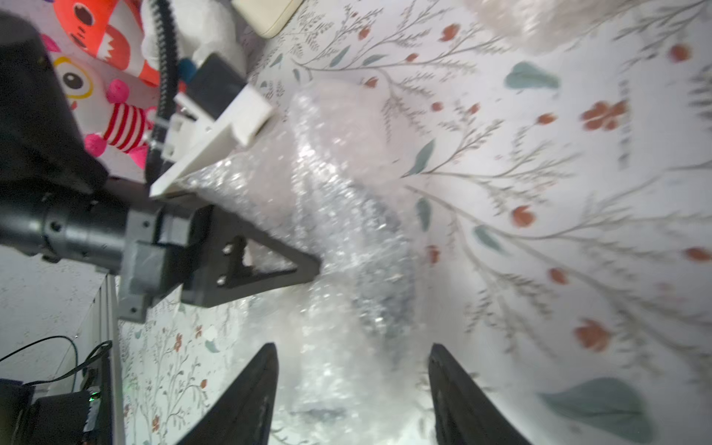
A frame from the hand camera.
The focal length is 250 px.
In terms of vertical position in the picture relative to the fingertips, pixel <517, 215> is further up.
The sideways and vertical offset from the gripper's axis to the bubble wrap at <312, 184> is 0.028 m to the left and 0.033 m up.
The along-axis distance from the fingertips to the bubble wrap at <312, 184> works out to 0.092 m.
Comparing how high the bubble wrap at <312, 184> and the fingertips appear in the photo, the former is higher.
